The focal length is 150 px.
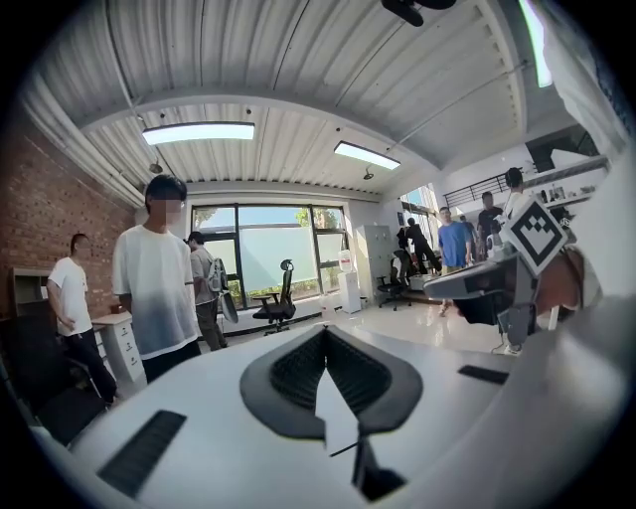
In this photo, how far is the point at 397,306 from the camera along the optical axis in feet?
9.641

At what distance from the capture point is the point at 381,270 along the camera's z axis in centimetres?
341.6

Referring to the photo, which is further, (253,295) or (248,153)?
(253,295)

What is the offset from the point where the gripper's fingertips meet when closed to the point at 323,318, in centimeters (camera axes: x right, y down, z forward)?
(1.4, 124.8, 286.1)

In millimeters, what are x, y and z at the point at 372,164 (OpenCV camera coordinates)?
(1002, -1838, 2696)

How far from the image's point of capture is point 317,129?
1.714 metres

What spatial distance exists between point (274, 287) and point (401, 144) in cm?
347.4

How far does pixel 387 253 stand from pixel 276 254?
2615 mm

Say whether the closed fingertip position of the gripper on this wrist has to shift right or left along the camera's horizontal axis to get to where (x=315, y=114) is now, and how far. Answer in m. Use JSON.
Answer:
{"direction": "left", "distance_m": 0.082}

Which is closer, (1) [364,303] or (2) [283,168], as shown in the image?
(2) [283,168]

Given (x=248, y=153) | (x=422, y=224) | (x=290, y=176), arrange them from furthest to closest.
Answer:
1. (x=422, y=224)
2. (x=290, y=176)
3. (x=248, y=153)

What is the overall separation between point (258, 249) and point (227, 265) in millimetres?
726

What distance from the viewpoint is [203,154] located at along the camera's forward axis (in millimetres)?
1636

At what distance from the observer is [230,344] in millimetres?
2006

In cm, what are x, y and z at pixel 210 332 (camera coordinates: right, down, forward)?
(-133.0, 91.5, 143.3)

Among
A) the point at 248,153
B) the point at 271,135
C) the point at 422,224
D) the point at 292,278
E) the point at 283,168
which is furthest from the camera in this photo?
the point at 422,224

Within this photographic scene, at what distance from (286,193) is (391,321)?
3227mm

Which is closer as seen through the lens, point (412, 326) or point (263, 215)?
point (412, 326)

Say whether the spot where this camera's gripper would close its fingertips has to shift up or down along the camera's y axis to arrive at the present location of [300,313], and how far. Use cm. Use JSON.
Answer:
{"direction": "down", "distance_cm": 113.8}

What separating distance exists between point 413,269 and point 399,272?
118.3cm

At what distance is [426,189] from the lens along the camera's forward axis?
5.058 metres

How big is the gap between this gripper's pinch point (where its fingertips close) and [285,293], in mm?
2119

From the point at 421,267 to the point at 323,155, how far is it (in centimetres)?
363.9

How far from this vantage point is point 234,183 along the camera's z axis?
251.0 cm

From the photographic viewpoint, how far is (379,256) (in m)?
3.441

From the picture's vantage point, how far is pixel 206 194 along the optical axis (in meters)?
2.353

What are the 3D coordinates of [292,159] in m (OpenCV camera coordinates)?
(-0.508, -1.643, 2.302)
